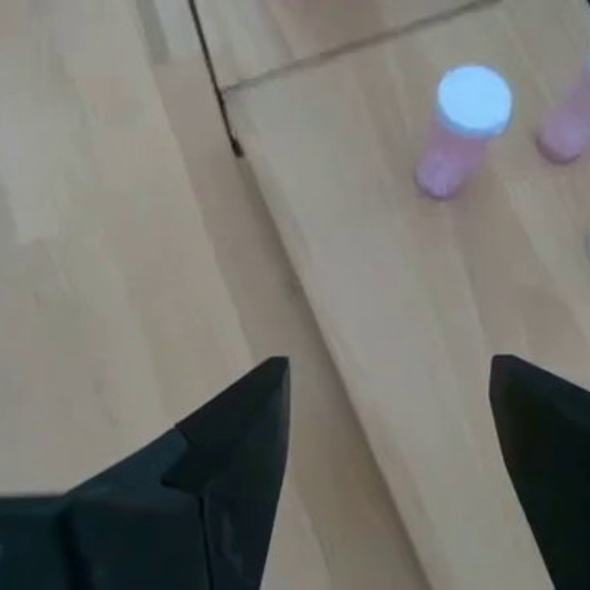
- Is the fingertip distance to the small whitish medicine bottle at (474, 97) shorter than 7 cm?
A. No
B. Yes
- A
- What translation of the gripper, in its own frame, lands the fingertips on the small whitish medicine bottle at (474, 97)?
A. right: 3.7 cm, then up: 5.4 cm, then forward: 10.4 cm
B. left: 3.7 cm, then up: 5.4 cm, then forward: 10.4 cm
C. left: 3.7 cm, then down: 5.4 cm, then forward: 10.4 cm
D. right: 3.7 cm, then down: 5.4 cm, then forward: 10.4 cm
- A
